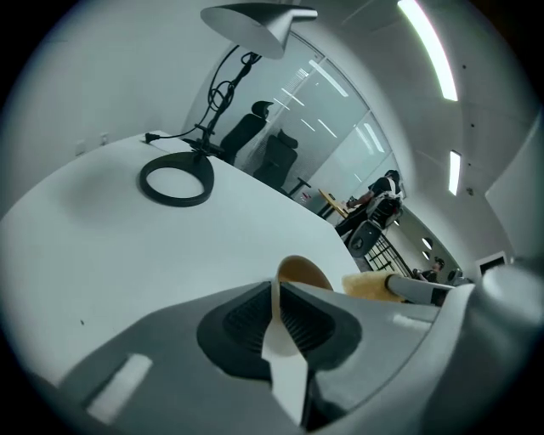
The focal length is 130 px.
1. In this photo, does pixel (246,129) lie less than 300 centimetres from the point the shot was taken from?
Yes
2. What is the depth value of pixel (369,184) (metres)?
I'd say 2.360 metres.
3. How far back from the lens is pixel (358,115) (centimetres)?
Around 147.0 centimetres.
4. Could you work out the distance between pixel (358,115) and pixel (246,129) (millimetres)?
About 1824 millimetres.
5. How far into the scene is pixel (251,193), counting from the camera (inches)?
That's 14.2 inches.
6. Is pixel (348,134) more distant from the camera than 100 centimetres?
Yes
